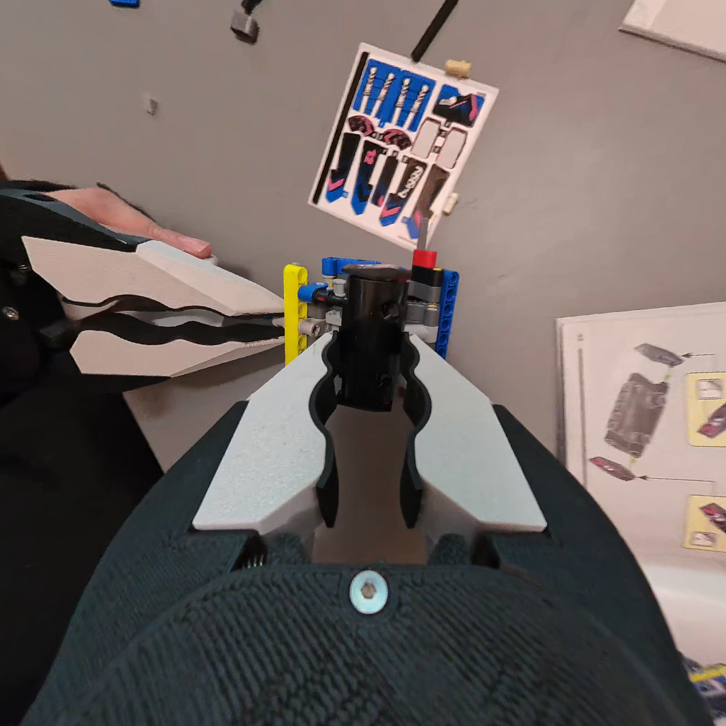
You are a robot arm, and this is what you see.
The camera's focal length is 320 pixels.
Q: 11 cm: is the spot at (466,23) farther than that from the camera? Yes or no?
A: Yes.
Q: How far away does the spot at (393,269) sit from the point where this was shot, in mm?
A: 132 mm.
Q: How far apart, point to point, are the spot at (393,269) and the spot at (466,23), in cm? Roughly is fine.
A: 14 cm.
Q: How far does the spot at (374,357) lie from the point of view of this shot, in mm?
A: 141 mm.
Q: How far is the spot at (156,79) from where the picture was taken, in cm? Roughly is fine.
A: 22 cm.
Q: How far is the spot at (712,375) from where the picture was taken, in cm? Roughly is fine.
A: 15 cm.
